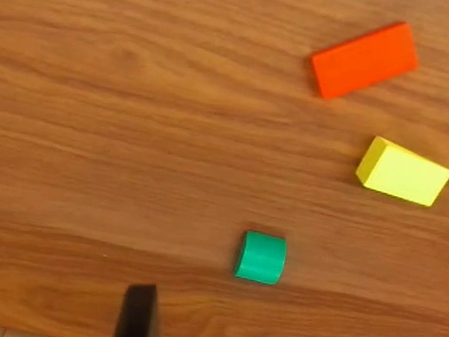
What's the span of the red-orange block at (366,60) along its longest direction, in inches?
2.4 inches.
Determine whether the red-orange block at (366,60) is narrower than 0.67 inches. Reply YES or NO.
NO.
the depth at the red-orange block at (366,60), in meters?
0.403 meters.
